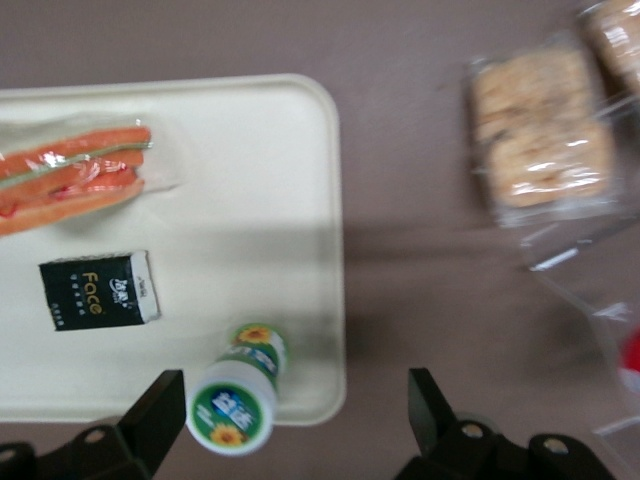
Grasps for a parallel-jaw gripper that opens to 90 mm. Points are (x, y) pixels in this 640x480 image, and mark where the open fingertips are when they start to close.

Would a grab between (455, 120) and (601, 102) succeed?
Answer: Yes

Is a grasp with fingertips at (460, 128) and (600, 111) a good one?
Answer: Yes

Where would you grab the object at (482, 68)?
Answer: [[460, 134], [601, 115]]

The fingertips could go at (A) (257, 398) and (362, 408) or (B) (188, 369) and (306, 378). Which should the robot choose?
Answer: B

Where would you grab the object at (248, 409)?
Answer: [[192, 365], [292, 411]]

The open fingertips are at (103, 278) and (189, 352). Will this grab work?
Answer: No

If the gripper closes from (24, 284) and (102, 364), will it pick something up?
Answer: No

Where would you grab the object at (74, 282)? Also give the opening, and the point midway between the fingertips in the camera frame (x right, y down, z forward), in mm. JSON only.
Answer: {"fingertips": [[64, 244], [143, 327]], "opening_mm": 88, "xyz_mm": [-171, 36, 299]}

